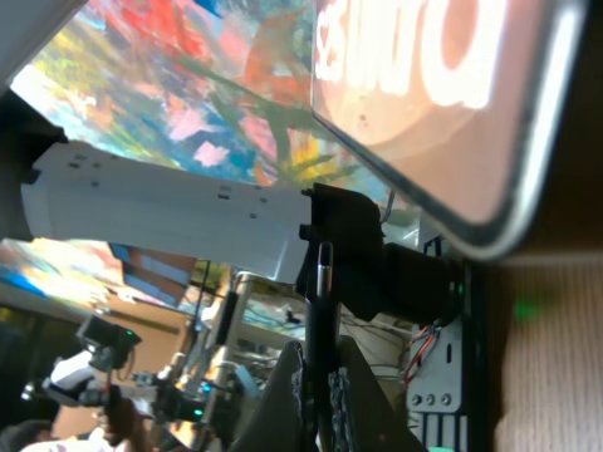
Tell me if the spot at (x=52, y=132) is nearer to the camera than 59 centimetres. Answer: Yes.
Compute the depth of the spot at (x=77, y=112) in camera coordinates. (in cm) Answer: Approximately 121.9 centimetres.
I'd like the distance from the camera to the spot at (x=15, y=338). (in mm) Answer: Depth: 4198 millimetres.
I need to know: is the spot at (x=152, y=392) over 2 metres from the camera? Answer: No.
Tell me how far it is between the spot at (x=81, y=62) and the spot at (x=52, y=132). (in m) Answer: I get 0.921 metres.
